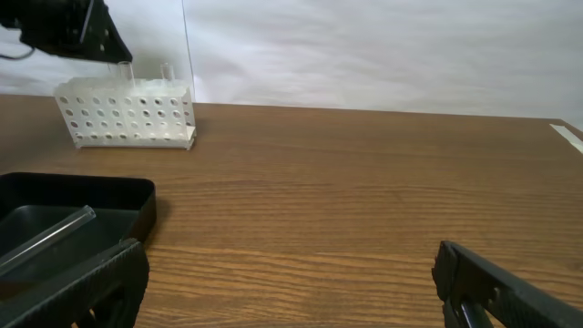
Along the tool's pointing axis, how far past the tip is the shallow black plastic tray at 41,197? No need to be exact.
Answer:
0.21 meters
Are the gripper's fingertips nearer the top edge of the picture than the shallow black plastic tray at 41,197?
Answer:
no
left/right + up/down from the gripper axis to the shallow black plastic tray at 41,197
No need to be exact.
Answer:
left by 0.29 meters, down by 0.12 meters
